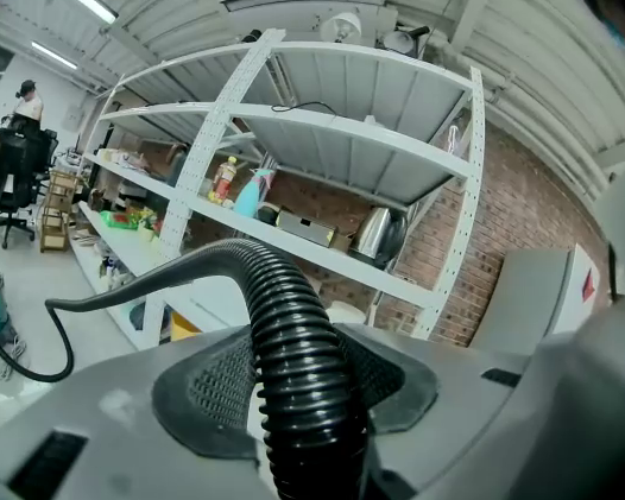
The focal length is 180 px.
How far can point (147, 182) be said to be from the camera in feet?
2.052

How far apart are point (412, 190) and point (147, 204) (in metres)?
2.161

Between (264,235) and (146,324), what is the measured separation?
30.81 inches

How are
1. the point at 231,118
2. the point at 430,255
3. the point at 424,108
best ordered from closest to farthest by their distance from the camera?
the point at 231,118
the point at 424,108
the point at 430,255

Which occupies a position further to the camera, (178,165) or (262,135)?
(262,135)

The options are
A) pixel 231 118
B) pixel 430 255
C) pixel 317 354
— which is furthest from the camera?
pixel 430 255

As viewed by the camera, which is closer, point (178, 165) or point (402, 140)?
point (402, 140)

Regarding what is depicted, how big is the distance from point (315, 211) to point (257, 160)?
54.7cm

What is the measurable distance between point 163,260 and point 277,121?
726mm

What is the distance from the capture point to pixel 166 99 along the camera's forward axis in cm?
113.1

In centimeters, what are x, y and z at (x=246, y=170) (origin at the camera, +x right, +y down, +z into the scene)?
(-49.6, -60.5, 122.8)

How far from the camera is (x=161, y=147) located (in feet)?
4.477

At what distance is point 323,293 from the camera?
3.914ft

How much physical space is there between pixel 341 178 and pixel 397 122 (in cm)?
48.3

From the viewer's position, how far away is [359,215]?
3.761 feet

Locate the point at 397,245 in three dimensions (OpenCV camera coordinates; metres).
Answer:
(0.260, -0.012, 0.528)

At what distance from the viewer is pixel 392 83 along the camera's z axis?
0.603 meters

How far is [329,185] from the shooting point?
3.808 ft

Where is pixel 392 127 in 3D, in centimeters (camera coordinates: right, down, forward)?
(51.0, -74.4, 93.0)

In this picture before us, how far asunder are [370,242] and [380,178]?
41.3 centimetres

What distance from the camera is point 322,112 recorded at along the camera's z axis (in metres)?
1.015

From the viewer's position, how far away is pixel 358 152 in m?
0.655

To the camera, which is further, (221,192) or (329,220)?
(329,220)
